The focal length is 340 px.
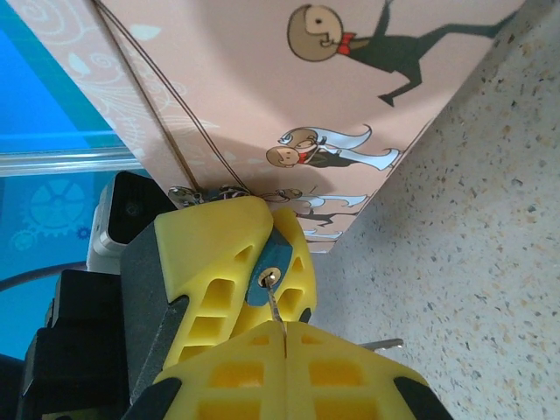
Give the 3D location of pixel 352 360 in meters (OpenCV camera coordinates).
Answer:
(0.015, 0.031, 0.071)

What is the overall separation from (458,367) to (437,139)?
10.8 cm

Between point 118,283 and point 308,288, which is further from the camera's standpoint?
point 118,283

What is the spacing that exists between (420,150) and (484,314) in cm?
8.4

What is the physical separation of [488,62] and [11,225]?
0.916m

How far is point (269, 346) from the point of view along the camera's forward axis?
3.05 inches

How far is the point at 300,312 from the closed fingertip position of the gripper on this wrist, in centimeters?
3.4

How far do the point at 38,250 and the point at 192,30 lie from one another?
0.861m

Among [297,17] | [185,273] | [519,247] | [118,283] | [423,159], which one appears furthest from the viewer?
[423,159]

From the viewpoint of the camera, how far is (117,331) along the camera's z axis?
13.5 centimetres

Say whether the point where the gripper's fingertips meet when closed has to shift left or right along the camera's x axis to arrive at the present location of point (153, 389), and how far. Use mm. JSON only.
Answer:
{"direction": "left", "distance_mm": 24}

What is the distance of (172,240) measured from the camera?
0.355ft

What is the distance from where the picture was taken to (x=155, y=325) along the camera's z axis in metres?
0.099

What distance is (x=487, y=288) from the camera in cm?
13.7

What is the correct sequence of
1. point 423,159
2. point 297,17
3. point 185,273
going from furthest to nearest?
point 423,159, point 185,273, point 297,17

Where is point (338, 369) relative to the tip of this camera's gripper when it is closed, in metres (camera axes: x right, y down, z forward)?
(0.011, -0.001, -0.021)

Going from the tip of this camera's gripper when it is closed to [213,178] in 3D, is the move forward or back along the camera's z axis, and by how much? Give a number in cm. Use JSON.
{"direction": "forward", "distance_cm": 2.7}

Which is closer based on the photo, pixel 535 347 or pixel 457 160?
pixel 535 347

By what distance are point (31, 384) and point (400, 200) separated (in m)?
0.188

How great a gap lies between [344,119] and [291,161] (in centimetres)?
2.6

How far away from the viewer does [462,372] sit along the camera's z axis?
0.157 metres

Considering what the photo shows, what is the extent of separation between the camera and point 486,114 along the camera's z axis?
13.0 centimetres

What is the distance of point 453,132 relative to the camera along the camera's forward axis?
0.492ft

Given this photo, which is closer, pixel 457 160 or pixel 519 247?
pixel 519 247

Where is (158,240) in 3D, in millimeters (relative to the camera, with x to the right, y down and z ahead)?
(-40, 9, 111)

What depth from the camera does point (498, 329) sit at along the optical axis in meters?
0.133

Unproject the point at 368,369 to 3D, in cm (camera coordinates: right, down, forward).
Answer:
(1.7, 3.1, 6.7)
